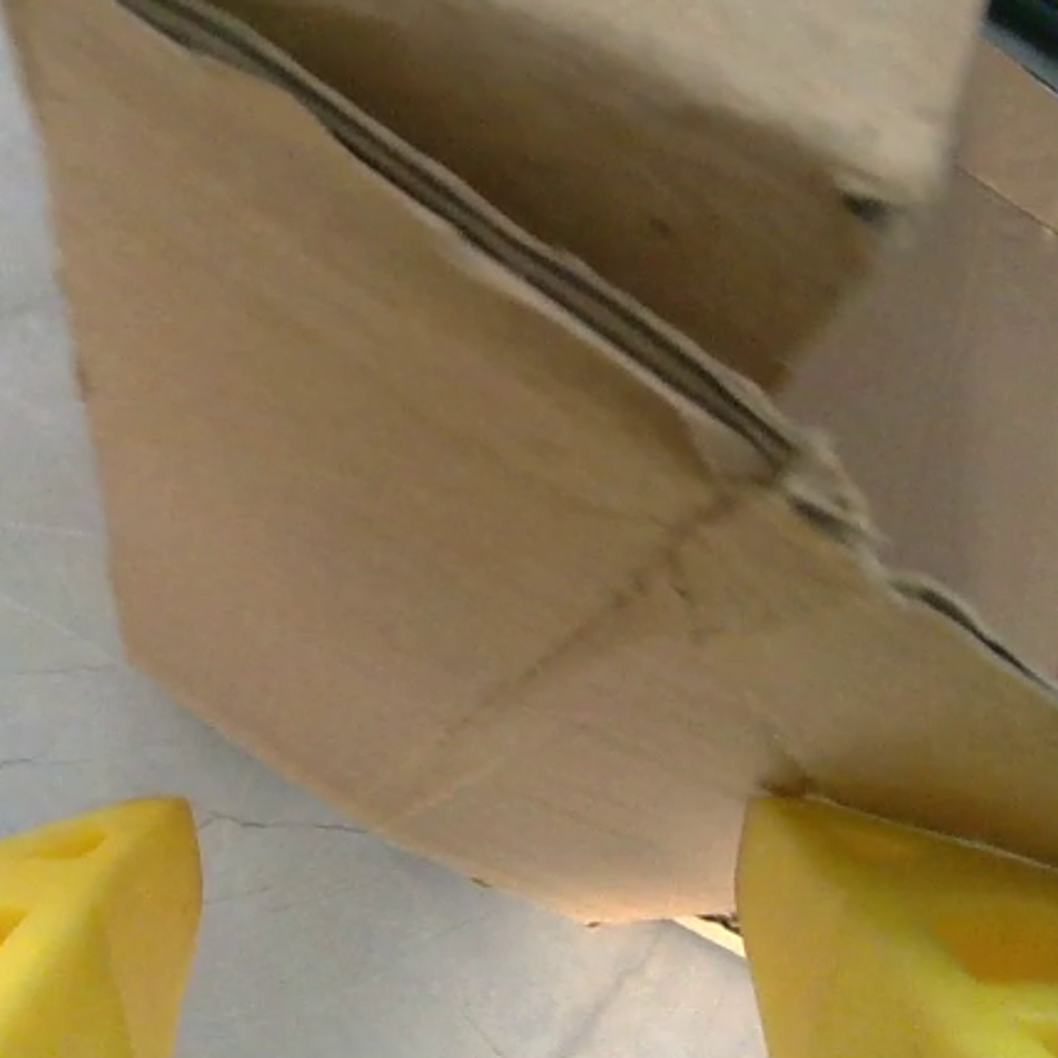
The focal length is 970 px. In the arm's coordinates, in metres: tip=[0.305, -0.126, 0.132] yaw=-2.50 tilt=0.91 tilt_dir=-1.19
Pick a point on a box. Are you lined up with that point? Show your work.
Box: at (562, 532)
Going straight down, the gripper lands at: (287, 881)
Gap right in the image ≈ -0.002 m
Gap up in the image ≈ 0.023 m
Image right, in the arm's axes = (cos(yaw), sin(yaw)) = (cos(-2.50), sin(-2.50)) = (-0.801, -0.598)
Image up, in the arm's axes = (-sin(yaw), cos(yaw)) = (0.598, -0.801)
Move = gap right · image right + gap up · image up = -0.002 · (-0.801, -0.598) + 0.023 · (0.598, -0.801) = (0.015, -0.017) m
New position = tip + move = (0.305, -0.126) + (0.015, -0.017) = (0.320, -0.143) m
Distance to move = √(0.015² + (-0.017)²) = 0.023 m
Lined up (within 0.02 m)? 0.023 ≥ 0.02, so no
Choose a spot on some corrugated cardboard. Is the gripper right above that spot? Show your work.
Corrugated cardboard: at (473, 542)
Going straight down, the gripper lands at: (287, 881)
Gap right in the image ≈ -0.006 m, after correcting for the viewing angle (in raw pixels, the point is right of the landing spot)
Gap up in the image ≈ 0.025 m
Image right, in the arm's axes = (cos(yaw), sin(yaw)) = (cos(-2.50), sin(-2.50)) = (-0.801, -0.598)
Image up, in the arm's axes = (-sin(yaw), cos(yaw)) = (0.598, -0.801)
Move = gap right · image right + gap up · image up = -0.006 · (-0.801, -0.598) + 0.025 · (0.598, -0.801) = (0.020, -0.016) m
New position = tip + move = (0.305, -0.126) + (0.020, -0.016) = (0.325, -0.142) m
Distance to move = √(0.020² + (-0.016)²) = 0.026 m
Lined up (within 0.02 m)? 0.026 ≥ 0.02, so no
